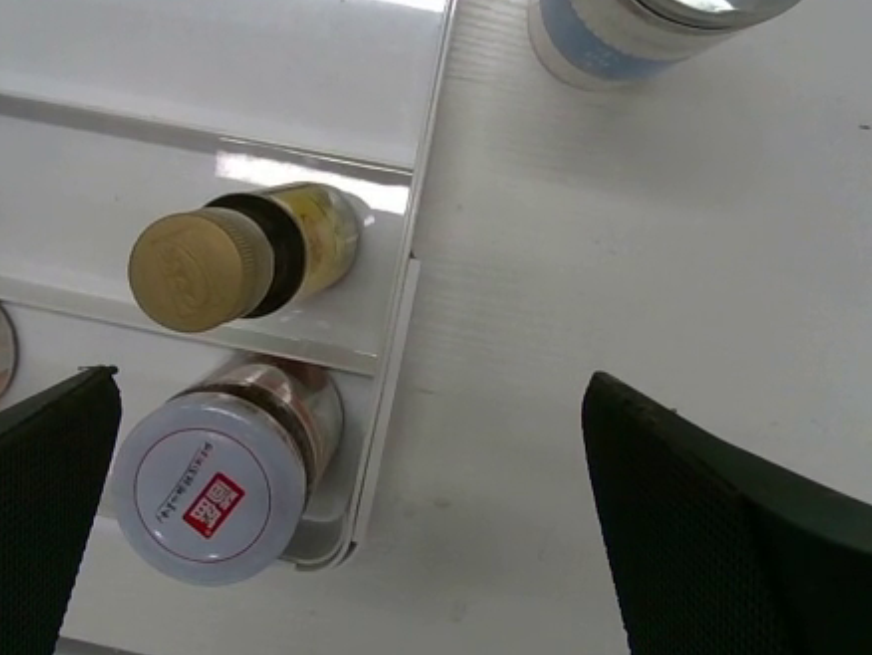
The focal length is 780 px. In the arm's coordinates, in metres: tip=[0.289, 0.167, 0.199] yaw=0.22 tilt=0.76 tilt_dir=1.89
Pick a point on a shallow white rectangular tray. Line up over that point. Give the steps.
Shallow white rectangular tray: pixel (50, 30)
Going straight down, the gripper lands at: (401, 292)
Offset right in the picture: about -0.151 m
Offset up in the picture: about 0.104 m
Picture right, in the arm's axes = (cos(yaw), sin(yaw)) = (cos(0.22), sin(0.22)) = (0.976, 0.218)
Picture up, in the arm's axes = (-sin(yaw), cos(yaw)) = (-0.218, 0.976)
Move = offset right * picture right + offset up * picture up = -0.151 * (0.976, 0.218) + 0.104 * (-0.218, 0.976) = (-0.170, 0.069) m
Target = tip + move = (0.289, 0.167) + (-0.170, 0.069) = (0.119, 0.236) m
Length of the move = sqrt((-0.170)^2 + 0.069^2) = 0.183 m
Lined up already (within 0.02 m)? 0.183 >= 0.02, so no
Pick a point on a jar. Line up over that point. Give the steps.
Jar: pixel (218, 472)
Going straight down, the gripper lands at: (401, 292)
Offset right in the picture: about -0.052 m
Offset up in the picture: about -0.050 m
Picture right, in the arm's axes = (cos(yaw), sin(yaw)) = (cos(0.22), sin(0.22)) = (0.976, 0.218)
Picture up, in the arm's axes = (-sin(yaw), cos(yaw)) = (-0.218, 0.976)
Move = offset right * picture right + offset up * picture up = -0.052 * (0.976, 0.218) + (-0.050) * (-0.218, 0.976) = (-0.040, -0.060) m
Target = tip + move = (0.289, 0.167) + (-0.040, -0.060) = (0.249, 0.107) m
Length of the move = sqrt((-0.040)^2 + (-0.060)^2) = 0.072 m
Lined up already (within 0.02 m)? 0.072 >= 0.02, so no
